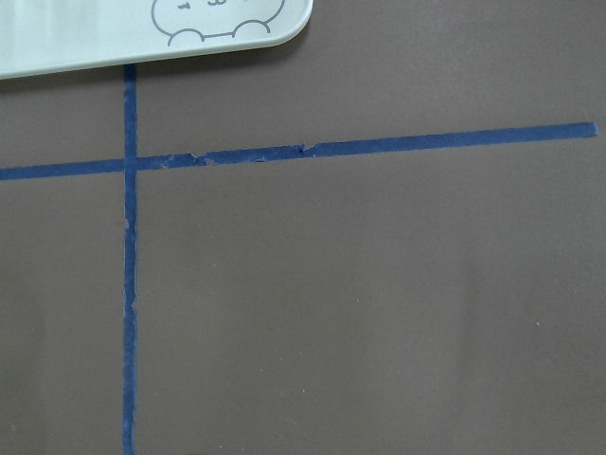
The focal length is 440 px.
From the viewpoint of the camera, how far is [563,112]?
29.2 cm

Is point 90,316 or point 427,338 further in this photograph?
point 90,316

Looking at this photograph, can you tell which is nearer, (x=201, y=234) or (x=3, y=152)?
(x=201, y=234)

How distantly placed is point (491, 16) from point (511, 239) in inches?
6.13

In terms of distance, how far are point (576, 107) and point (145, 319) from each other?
33.1 cm

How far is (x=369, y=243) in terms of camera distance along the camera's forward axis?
0.30 meters

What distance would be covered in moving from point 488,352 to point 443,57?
0.664 feet

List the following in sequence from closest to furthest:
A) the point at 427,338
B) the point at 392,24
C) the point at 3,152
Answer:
the point at 427,338
the point at 392,24
the point at 3,152

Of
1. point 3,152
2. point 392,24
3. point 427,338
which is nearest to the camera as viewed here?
point 427,338

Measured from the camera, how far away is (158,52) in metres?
0.33

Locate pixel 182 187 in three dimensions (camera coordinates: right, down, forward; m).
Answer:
(-0.089, -0.028, 0.321)

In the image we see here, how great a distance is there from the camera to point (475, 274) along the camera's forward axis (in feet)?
0.95

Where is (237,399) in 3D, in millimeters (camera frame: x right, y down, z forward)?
(-46, 120, 302)

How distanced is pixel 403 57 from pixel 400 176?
86 millimetres

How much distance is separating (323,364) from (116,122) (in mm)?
235

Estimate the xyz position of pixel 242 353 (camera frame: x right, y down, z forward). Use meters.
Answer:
(-0.043, 0.088, 0.305)

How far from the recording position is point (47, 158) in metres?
0.34

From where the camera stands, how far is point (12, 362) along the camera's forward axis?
0.33 meters

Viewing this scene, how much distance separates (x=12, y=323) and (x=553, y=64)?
43.0cm

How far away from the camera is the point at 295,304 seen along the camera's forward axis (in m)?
0.30

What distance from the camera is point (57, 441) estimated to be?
0.32m

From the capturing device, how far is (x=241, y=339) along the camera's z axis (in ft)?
1.00

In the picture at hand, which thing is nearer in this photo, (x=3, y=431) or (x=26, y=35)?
(x=3, y=431)
